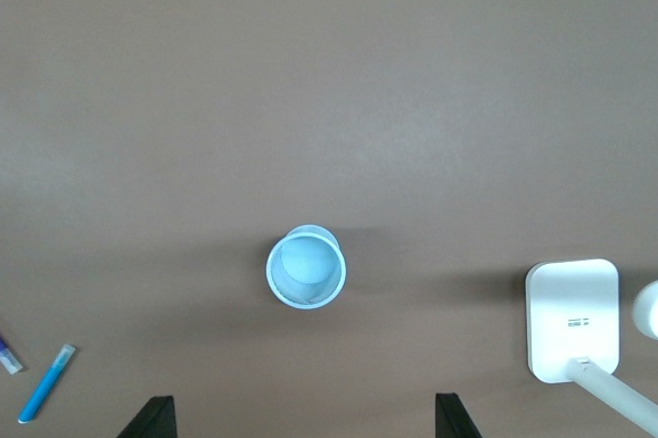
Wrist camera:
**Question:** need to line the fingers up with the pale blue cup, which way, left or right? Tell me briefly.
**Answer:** Easy: left.

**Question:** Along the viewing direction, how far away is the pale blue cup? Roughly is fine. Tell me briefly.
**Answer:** Roughly 0.59m.

